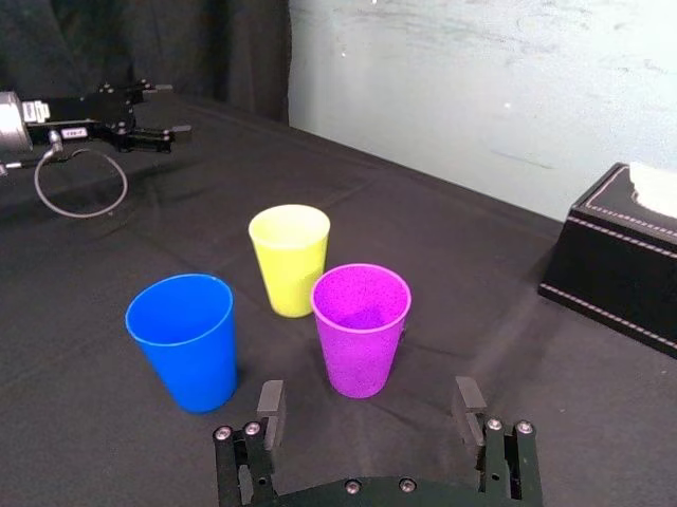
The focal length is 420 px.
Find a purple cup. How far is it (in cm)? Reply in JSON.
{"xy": [361, 301], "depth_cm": 30.9}
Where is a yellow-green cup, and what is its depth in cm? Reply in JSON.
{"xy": [290, 232], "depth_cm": 36.7}
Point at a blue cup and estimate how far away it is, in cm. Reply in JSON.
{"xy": [180, 321], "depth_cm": 29.6}
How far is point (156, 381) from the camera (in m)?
0.310
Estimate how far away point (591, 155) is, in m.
0.674
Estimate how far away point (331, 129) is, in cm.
107.0
